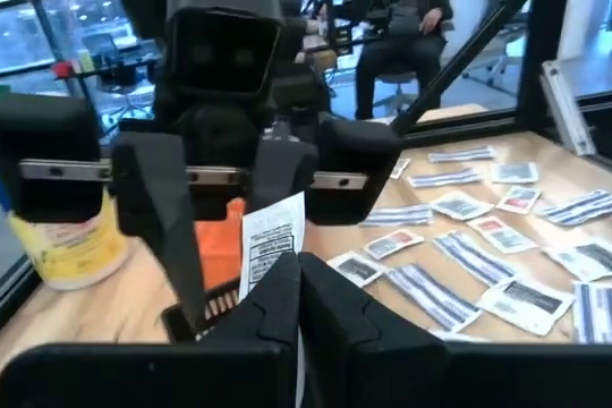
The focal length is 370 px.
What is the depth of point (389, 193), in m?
0.503
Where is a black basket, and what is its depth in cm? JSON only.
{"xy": [221, 296], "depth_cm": 31.5}
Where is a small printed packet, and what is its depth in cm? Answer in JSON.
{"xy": [495, 231], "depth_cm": 39.1}
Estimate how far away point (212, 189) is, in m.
0.187
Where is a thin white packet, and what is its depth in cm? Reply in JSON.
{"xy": [520, 300], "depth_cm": 30.7}
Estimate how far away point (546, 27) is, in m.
0.518
